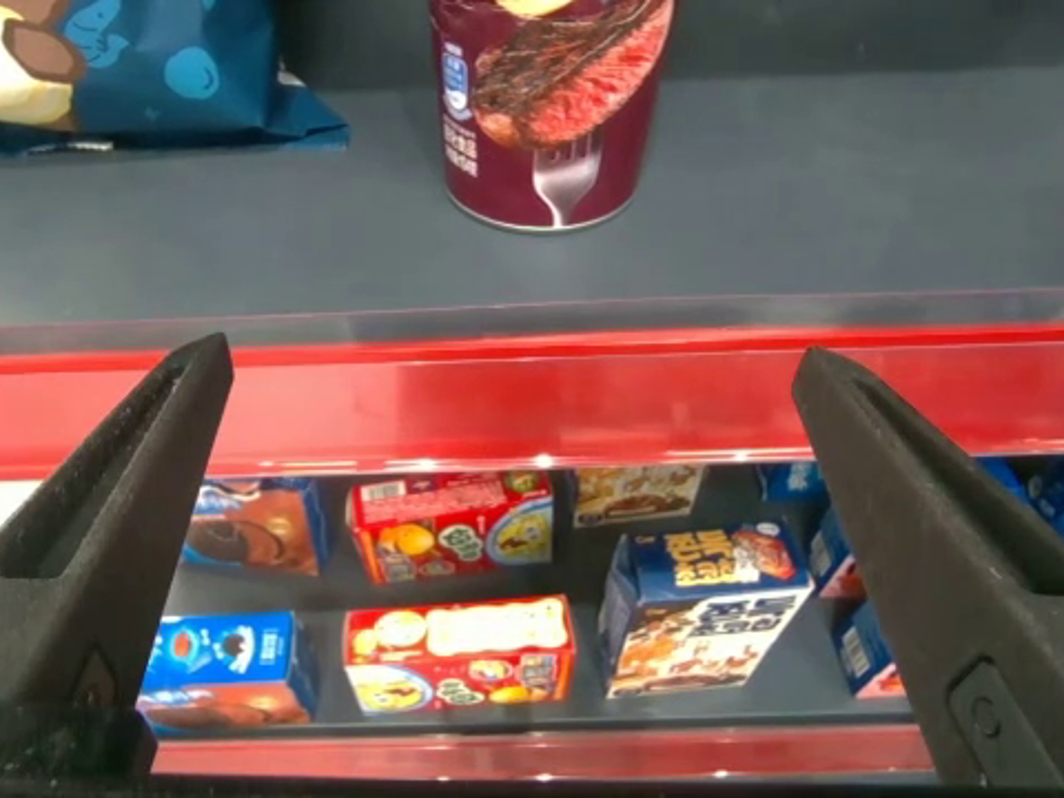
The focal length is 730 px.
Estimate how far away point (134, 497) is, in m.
0.09
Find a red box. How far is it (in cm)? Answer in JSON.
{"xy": [482, 652], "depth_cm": 44.9}
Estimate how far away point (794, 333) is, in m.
0.20
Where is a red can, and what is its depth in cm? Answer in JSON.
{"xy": [550, 63], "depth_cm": 18.5}
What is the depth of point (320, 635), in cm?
51.6
